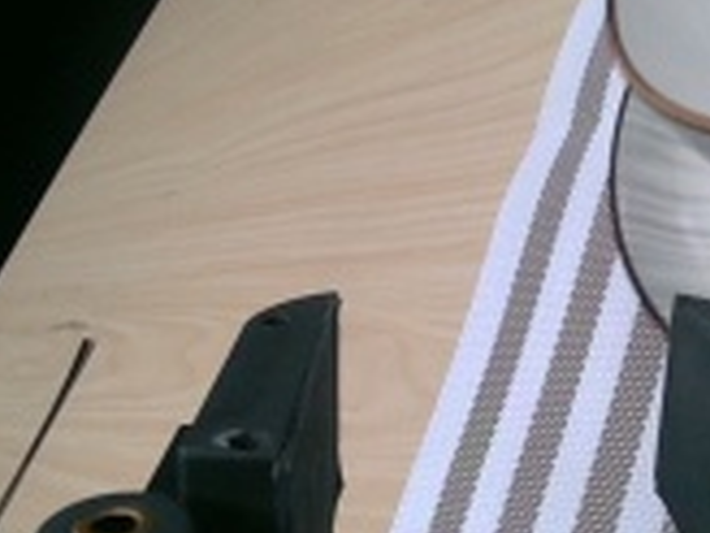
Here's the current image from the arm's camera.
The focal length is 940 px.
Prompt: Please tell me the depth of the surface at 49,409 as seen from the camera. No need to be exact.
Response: 48 centimetres.

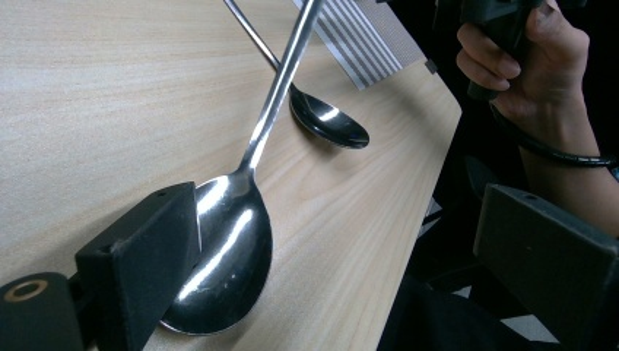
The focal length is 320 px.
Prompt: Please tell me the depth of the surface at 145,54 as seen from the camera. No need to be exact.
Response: 12 centimetres.

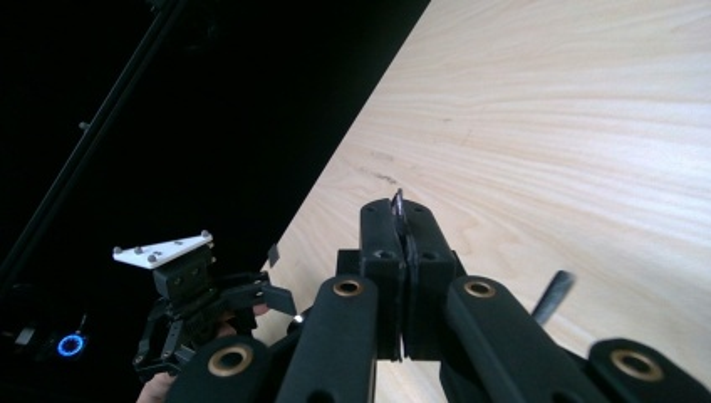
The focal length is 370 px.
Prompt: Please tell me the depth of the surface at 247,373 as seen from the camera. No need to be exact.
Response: 5 centimetres.

